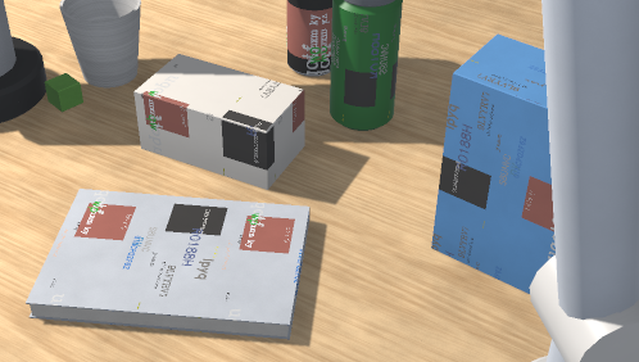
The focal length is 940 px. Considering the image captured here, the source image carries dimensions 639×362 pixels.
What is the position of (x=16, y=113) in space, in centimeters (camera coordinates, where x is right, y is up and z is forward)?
(-28.4, 6.3, 89.2)

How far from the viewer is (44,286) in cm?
70.6

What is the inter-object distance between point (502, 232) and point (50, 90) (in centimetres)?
45.6

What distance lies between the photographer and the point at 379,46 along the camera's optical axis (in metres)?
0.830

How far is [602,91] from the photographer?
16.51 inches

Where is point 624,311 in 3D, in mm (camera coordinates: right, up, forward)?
(171, -73, 524)

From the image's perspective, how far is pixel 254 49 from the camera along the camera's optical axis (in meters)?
1.004

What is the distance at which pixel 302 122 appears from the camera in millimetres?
849

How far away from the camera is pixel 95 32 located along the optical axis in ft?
2.925

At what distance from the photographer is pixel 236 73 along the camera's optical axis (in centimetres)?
84.9

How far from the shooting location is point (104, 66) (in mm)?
922

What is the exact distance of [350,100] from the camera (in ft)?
2.845

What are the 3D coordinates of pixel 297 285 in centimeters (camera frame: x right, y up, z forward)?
(-1.7, -8.1, 73.1)
